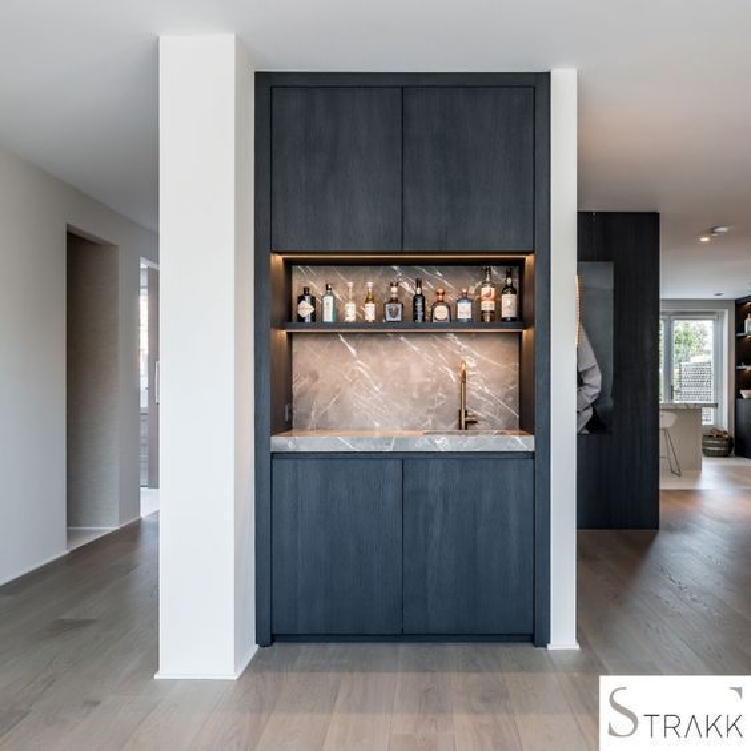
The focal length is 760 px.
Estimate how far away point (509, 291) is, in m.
3.73
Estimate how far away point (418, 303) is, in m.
3.81
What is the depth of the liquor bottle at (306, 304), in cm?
377.7
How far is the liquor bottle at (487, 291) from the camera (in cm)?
379.3
